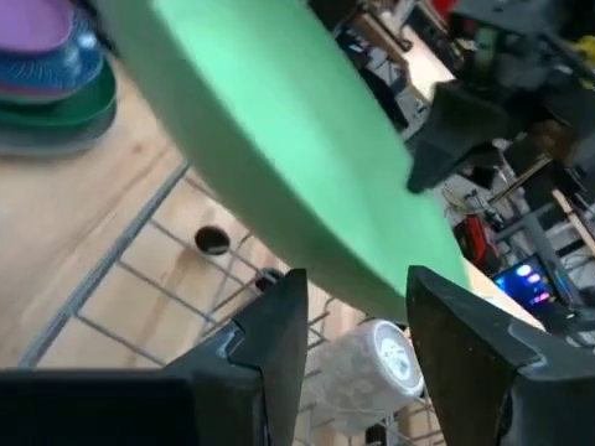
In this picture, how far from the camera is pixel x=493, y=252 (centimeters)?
254.7cm

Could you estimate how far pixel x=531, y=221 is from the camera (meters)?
3.378m

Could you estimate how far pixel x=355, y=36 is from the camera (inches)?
97.0in

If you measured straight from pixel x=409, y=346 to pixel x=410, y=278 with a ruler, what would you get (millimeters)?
379mm

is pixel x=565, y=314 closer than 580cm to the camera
yes

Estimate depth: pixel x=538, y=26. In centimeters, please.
22.7cm

